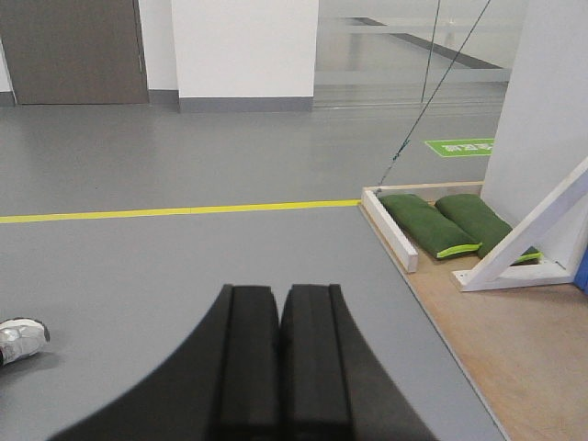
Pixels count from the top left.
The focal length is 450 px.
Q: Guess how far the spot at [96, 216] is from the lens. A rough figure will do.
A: The spot at [96, 216] is at a depth of 6 feet.
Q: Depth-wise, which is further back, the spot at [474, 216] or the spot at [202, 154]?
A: Of the spot at [474, 216] and the spot at [202, 154], the one with the larger depth is the spot at [202, 154].
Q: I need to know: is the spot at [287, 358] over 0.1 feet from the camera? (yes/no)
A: Yes
